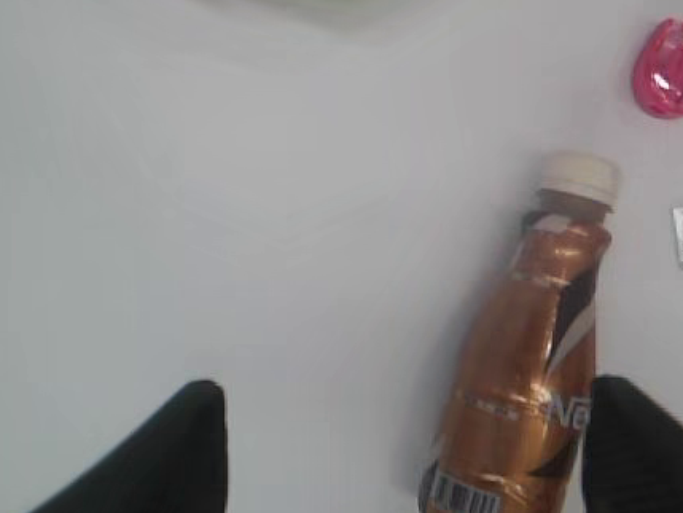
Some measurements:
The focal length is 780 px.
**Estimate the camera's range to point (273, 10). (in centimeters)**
about 35.7 centimeters

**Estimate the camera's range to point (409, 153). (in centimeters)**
about 35.5 centimeters

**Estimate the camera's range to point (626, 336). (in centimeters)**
about 35.2 centimeters

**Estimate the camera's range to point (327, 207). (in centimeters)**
about 35.9 centimeters

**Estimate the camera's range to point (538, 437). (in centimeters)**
about 30.0 centimeters

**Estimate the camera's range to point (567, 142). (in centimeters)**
about 34.9 centimeters

